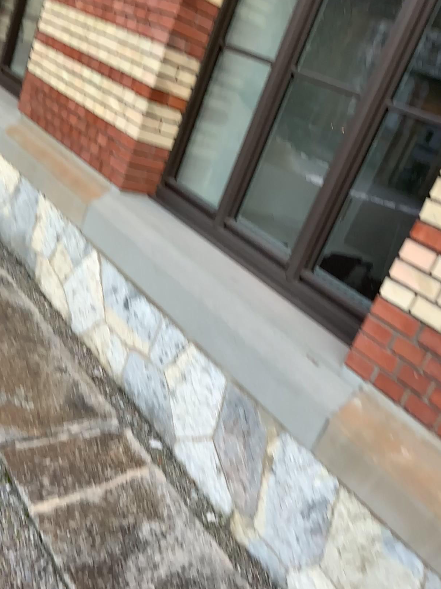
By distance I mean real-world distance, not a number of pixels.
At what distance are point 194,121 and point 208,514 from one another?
2.11 m

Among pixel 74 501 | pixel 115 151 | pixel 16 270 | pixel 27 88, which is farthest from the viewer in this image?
pixel 27 88

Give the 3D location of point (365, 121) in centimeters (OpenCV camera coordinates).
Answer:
(59, -70, 235)

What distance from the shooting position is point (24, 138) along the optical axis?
407 cm

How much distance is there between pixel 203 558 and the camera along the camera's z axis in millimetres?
2162

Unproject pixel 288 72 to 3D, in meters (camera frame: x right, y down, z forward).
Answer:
(0.31, -1.03, 2.69)

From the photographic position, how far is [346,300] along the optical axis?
2.48 metres

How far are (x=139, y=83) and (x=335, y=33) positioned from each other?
2.13 meters

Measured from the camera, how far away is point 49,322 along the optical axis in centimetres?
332

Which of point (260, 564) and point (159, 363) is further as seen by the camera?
point (159, 363)

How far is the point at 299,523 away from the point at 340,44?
3.78 metres

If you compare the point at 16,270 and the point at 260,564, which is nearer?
the point at 260,564

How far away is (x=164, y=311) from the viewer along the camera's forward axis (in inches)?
107

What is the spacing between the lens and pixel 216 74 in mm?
3291

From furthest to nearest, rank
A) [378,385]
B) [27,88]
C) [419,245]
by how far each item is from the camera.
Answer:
[27,88] → [378,385] → [419,245]

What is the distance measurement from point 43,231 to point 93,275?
0.66 m

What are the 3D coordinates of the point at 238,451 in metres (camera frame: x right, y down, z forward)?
(0.07, 0.63, 2.35)

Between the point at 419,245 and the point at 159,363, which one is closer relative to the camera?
the point at 419,245

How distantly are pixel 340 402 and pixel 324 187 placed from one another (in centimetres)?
94

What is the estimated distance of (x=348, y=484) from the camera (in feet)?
6.39

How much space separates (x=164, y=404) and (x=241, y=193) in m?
1.10

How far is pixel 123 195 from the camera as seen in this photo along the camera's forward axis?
3259 mm

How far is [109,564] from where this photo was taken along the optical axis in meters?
1.99
